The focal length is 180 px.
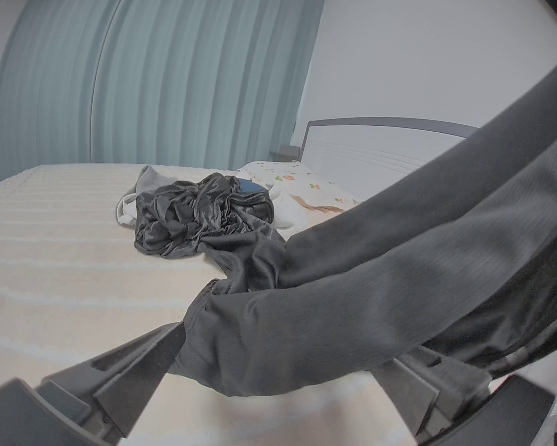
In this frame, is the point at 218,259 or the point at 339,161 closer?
the point at 218,259

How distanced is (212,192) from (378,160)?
673mm

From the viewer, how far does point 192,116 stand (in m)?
1.197

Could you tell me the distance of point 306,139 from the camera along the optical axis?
4.084ft

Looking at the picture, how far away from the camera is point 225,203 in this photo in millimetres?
374

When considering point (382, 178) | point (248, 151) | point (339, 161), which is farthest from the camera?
point (248, 151)

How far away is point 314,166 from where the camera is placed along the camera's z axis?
3.707 feet

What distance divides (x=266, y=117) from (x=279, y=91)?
25.9 centimetres

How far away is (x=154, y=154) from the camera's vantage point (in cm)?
120.5

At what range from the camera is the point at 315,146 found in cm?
112.9

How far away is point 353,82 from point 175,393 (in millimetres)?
1305

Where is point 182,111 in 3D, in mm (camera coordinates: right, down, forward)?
(-716, -869, 1152)

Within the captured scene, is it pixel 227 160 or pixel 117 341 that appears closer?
pixel 117 341

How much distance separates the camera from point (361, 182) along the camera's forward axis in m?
0.777

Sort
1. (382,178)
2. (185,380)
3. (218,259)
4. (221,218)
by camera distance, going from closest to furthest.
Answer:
1. (185,380)
2. (218,259)
3. (221,218)
4. (382,178)

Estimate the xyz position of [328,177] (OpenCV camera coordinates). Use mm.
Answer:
(284, -256, 996)

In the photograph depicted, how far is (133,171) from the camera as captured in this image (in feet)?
2.420

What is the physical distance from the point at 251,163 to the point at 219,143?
481 mm

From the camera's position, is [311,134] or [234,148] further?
[234,148]

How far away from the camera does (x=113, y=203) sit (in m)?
0.384

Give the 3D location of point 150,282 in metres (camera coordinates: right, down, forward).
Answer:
(-0.181, 0.082, 0.209)

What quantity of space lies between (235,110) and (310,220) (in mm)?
1226

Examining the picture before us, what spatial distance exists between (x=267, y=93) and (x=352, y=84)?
763 millimetres
